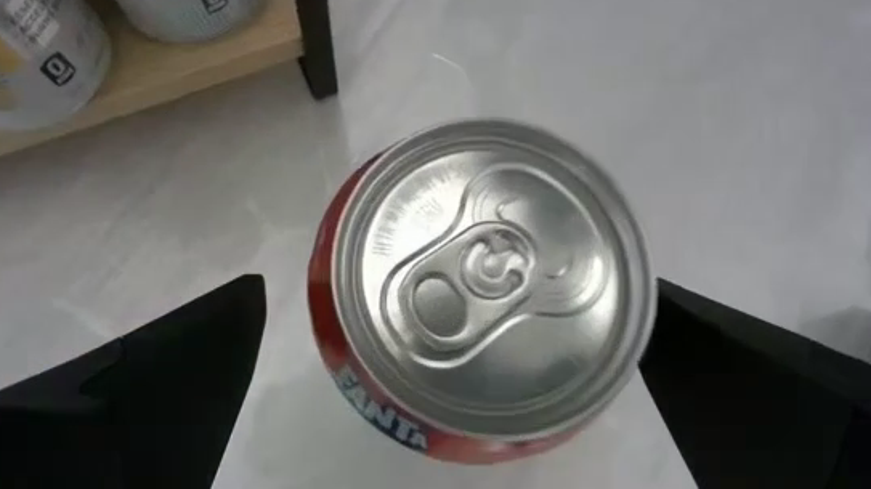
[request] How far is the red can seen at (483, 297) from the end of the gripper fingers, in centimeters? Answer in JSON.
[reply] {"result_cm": 3.0}
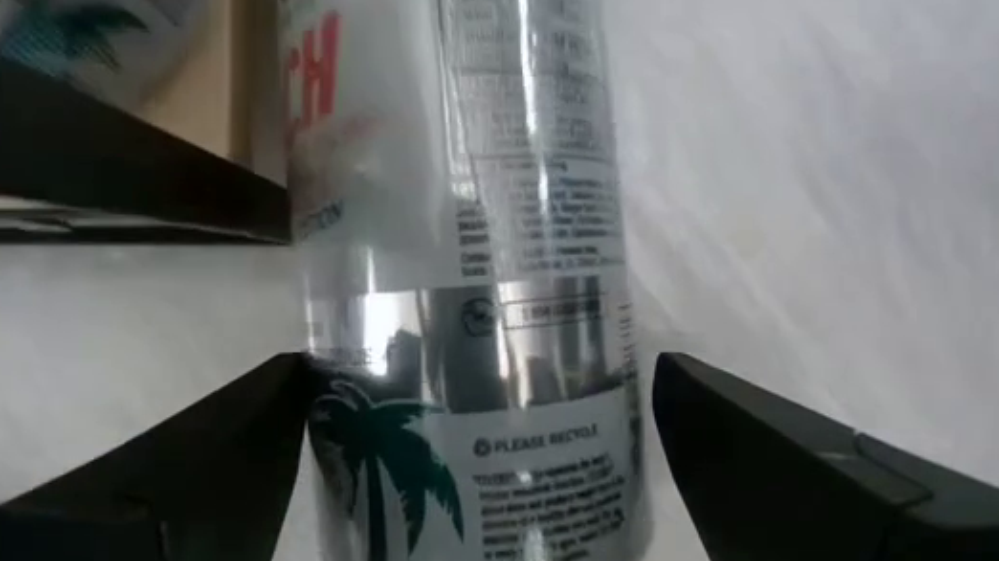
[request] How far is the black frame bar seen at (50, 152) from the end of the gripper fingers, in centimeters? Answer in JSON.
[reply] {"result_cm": 7.6}
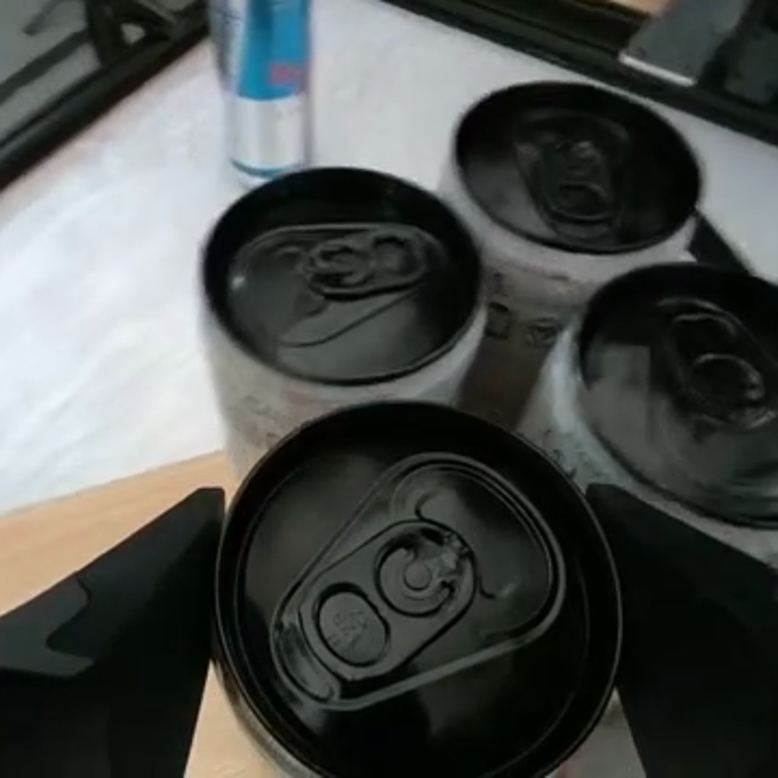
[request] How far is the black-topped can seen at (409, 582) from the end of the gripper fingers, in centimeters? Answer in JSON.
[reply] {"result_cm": 2.0}
